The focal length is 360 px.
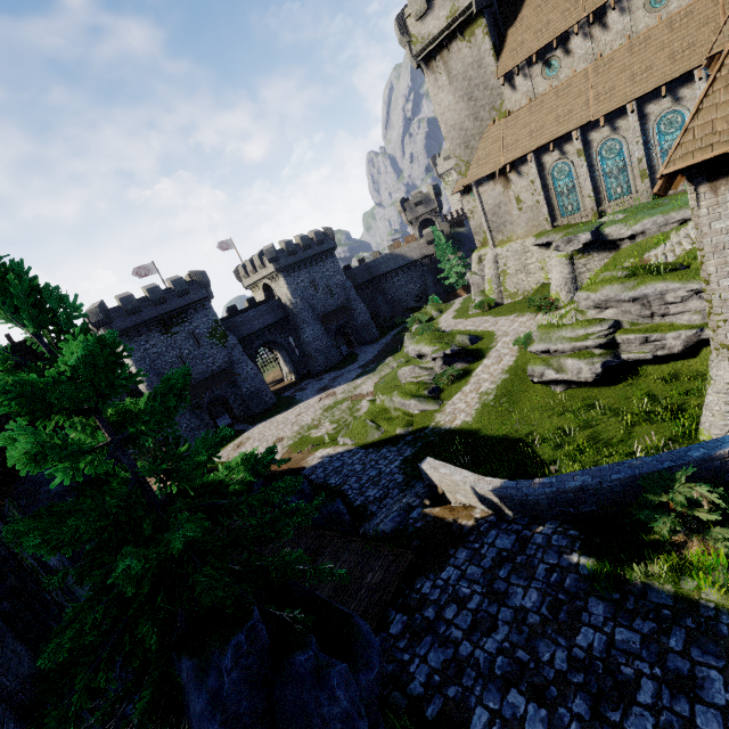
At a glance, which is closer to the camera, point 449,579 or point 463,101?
point 449,579

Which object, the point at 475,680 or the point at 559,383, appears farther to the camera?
the point at 559,383

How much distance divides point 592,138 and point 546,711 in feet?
96.8

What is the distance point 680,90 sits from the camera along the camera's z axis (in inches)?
796

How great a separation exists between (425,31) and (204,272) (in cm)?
3012

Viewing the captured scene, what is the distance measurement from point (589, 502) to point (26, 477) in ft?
54.0

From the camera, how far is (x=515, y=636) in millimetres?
6473

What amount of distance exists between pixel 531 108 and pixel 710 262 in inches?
910

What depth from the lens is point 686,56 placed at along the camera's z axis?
19.5m

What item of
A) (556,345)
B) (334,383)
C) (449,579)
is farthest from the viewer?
(334,383)

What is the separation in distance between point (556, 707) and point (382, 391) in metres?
19.3

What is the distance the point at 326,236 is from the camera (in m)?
51.2

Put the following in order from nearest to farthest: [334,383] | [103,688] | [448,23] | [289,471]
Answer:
1. [103,688]
2. [289,471]
3. [448,23]
4. [334,383]

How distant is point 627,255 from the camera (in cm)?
2098

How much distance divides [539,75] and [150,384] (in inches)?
1652

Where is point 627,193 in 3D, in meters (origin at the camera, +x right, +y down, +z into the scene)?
(17.19, -11.22, 23.86)

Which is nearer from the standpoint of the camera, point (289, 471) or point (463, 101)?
point (289, 471)

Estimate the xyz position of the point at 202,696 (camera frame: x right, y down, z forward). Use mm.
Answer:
(-2023, 4138, 4543)

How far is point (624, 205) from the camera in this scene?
21859mm

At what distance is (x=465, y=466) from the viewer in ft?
47.7

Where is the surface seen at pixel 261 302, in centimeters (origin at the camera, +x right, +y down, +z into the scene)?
(-1464, -881, 5175)

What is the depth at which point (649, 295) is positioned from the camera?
13984 mm

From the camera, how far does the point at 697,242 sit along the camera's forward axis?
32.0 feet
